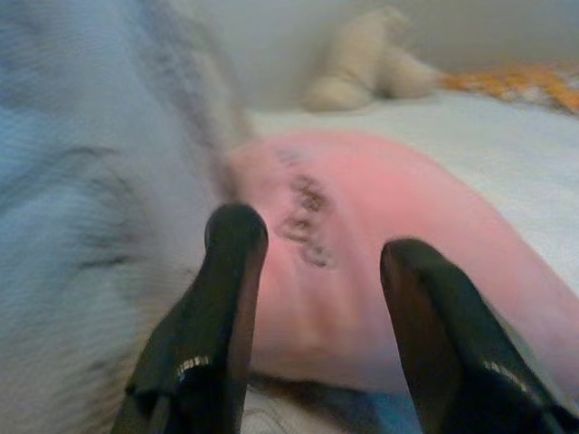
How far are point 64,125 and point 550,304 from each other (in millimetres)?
232

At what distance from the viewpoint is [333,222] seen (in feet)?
0.62

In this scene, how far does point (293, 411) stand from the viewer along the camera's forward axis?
6.92 inches

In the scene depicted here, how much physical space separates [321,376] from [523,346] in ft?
0.40

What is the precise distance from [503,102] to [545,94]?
0.352ft

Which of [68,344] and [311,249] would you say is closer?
[68,344]

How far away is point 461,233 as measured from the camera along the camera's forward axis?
20.5 centimetres

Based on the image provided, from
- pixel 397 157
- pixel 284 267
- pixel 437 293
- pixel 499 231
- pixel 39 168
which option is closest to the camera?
pixel 437 293

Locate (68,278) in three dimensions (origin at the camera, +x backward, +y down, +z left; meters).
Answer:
(-0.092, 0.015, 0.056)

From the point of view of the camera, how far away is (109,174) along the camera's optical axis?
0.378 feet

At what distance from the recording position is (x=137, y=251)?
0.12 metres

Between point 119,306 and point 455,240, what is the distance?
16.8 centimetres

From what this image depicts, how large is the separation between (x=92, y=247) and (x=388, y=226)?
5.46 inches

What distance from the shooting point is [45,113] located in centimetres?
10.0

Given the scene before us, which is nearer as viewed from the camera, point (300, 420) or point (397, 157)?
point (300, 420)

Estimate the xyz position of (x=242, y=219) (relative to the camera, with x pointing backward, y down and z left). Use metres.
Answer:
(-0.096, 0.000, 0.013)

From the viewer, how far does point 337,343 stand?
0.547ft

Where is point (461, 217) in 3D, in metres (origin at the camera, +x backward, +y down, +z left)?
(-0.216, 0.000, -0.099)

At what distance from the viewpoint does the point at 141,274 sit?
0.12m

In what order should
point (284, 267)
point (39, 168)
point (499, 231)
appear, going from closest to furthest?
1. point (39, 168)
2. point (284, 267)
3. point (499, 231)

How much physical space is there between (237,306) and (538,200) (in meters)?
0.60

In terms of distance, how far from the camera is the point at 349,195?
0.20 m
